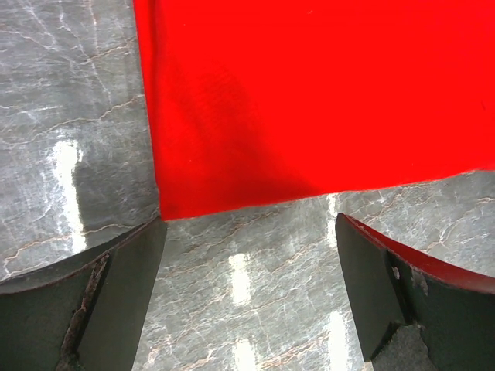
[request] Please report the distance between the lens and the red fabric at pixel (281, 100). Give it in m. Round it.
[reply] 0.16
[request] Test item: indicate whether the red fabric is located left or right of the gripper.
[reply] right
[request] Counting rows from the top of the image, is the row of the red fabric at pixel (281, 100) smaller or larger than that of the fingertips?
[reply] smaller
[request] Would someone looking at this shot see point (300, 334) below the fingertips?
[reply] yes
